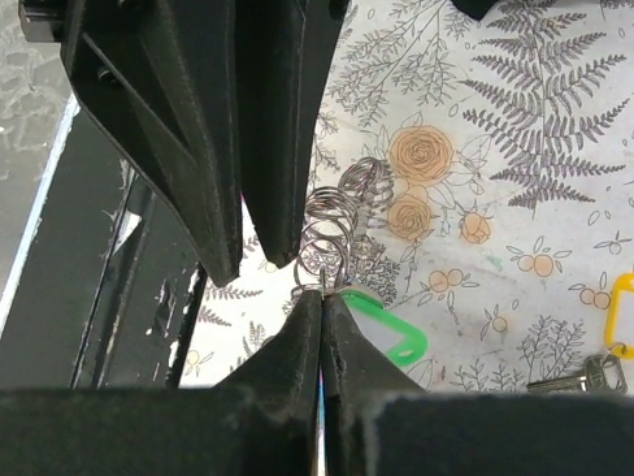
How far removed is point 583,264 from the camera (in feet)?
0.948

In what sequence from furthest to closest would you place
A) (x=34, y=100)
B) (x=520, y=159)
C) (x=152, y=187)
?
(x=34, y=100) > (x=520, y=159) > (x=152, y=187)

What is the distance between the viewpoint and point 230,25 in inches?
4.84

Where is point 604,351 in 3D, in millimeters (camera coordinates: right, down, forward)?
(159, 63, 276)

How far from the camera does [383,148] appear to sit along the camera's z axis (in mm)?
322

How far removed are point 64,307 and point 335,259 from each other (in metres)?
0.178

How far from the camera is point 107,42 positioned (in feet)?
0.467

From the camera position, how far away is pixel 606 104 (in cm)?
30.7

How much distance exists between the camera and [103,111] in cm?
15.8

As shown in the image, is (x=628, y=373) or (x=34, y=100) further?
(x=34, y=100)

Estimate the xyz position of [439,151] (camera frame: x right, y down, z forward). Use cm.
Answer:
(7.7, -5.4, 31.6)

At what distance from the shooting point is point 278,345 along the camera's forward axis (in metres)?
0.102

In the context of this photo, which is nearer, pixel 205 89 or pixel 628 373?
pixel 205 89

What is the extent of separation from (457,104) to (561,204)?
0.089m

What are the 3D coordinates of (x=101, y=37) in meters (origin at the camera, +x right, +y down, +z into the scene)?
(-0.060, -0.056, 0.142)

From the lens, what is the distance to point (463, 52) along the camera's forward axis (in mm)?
328

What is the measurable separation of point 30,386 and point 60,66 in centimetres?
22.3

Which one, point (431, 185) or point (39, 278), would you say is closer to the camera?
point (431, 185)

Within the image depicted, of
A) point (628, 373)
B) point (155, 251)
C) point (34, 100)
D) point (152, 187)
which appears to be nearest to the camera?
point (152, 187)

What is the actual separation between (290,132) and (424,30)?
23.1cm

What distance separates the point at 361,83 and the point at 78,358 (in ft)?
0.828

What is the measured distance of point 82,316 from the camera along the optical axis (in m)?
0.325

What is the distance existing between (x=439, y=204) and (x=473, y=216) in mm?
21
